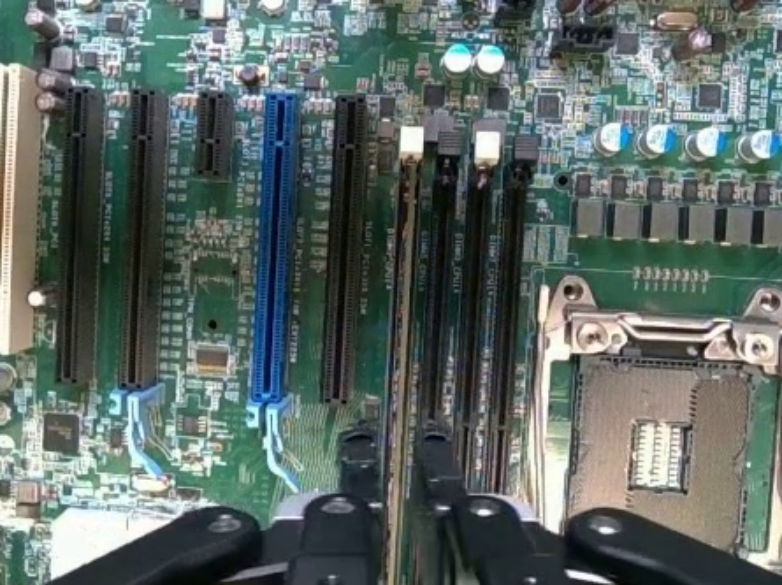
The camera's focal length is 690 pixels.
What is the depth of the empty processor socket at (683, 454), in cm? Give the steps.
Real size: about 4.8 cm
Endpoints: (576, 446), (744, 460)
Apparent size = sqrt((744 - 576)^2 + (460 - 446)^2) = 169 px
Distance = focal length * real size / apparent size = 690 * 4.8 / 169 = 19.6 cm
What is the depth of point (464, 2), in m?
0.204
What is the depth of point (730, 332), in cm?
19.7
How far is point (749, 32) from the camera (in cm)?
19.8
